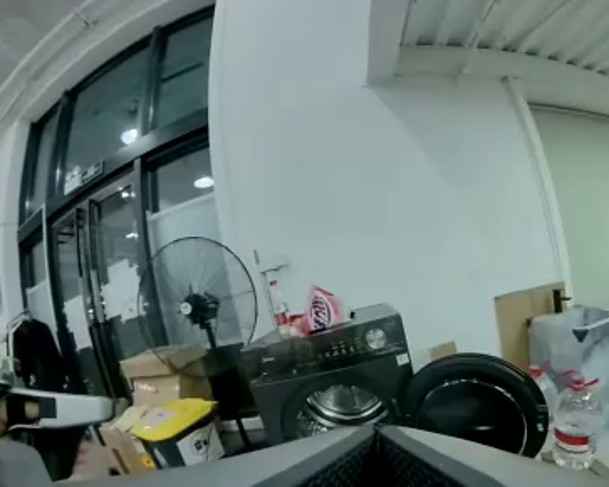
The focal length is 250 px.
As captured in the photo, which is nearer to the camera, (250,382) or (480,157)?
(250,382)

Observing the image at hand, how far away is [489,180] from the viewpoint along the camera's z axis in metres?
1.49

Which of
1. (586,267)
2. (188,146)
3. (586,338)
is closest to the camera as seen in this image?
(586,338)

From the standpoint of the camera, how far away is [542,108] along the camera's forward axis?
159.4 centimetres

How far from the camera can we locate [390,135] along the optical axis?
5.512ft

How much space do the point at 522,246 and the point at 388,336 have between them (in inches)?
55.08

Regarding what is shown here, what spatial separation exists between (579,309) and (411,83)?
6.869 ft

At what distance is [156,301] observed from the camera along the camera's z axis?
86.10 inches

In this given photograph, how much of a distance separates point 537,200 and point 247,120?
7.304 ft

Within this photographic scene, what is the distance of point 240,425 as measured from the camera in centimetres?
139.4

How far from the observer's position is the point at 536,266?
1.30 meters

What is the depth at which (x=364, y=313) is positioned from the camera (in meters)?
1.02

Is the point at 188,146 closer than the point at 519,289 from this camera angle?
No

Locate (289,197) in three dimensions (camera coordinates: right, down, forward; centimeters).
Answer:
(-10.2, -30.3, 173.7)

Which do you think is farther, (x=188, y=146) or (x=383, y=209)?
(x=188, y=146)

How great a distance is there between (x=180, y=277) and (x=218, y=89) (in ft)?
4.86

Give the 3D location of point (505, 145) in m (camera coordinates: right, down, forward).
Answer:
(1.432, -0.838, 1.515)

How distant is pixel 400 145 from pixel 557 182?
1.38 m

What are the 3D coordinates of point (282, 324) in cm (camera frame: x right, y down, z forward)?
(-10.3, 34.1, 106.8)

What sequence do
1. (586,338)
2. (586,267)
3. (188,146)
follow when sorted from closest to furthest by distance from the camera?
(586,338)
(586,267)
(188,146)

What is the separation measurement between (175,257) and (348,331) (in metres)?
1.68

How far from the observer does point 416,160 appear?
1613mm

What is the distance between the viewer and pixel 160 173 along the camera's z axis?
2486mm
